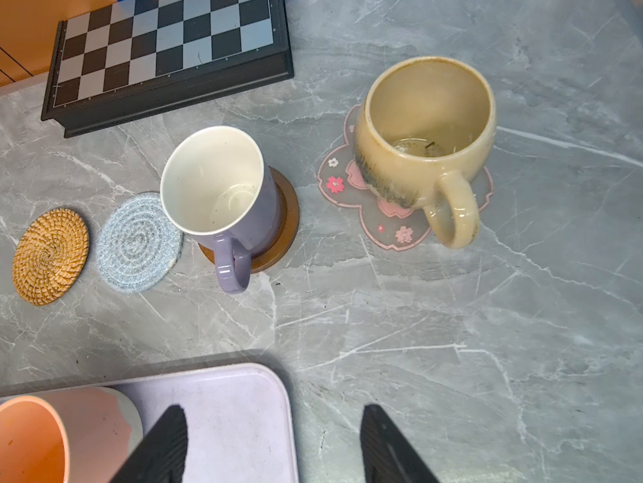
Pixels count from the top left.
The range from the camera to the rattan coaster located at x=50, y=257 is 15.1 inches.
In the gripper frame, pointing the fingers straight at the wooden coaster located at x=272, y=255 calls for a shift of 0.1 inches right and 2.8 inches down.
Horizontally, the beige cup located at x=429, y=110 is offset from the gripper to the right.
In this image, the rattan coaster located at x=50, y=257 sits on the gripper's left.
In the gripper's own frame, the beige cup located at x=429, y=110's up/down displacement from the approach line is 1.9 inches up.
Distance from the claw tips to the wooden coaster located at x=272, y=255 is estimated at 8.7 inches.
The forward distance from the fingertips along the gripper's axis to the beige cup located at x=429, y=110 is 9.4 inches.
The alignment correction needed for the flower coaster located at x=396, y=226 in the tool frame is 4.6 inches right and 1.7 inches down.
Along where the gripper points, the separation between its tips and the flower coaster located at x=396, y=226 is 8.3 inches.
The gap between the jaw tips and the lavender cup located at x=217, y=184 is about 9.9 inches.
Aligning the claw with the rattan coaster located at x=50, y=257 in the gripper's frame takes 10.0 inches left and 4.3 inches down.
